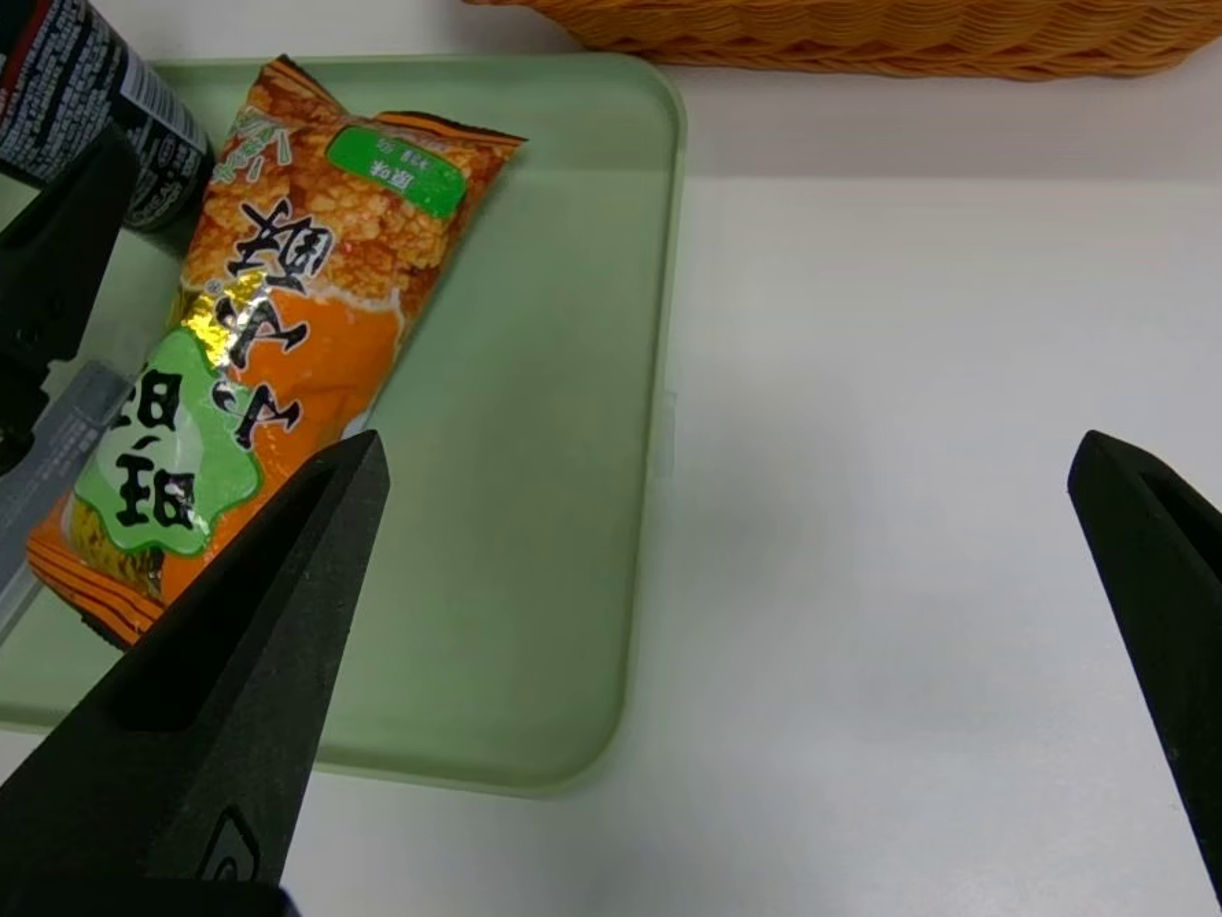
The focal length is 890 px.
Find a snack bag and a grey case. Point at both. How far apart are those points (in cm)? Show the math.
Snack bag: pixel (271, 345), depth ≈ 27.8 cm
Grey case: pixel (3, 527), depth ≈ 32.7 cm
Offset across the image ≈ 13.4 cm
Depth offset = 32.7 - 27.8 = 4.9 cm
Distance = sqrt(offset across the image^2 + depth offset^2) = sqrt(13.4^2 + 4.9^2) = 14.3 cm
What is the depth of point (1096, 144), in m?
0.312
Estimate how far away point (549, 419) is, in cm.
32.0
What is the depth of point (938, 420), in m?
0.301
